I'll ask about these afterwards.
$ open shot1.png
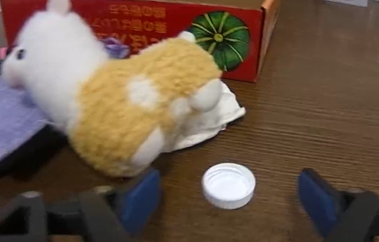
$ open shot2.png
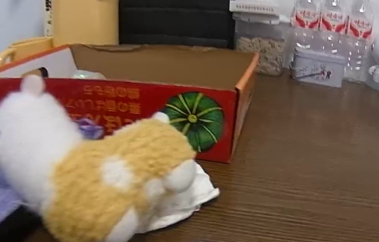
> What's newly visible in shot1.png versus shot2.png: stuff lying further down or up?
Down
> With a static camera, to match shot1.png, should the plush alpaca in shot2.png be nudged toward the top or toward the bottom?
Toward the top
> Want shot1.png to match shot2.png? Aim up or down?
Up
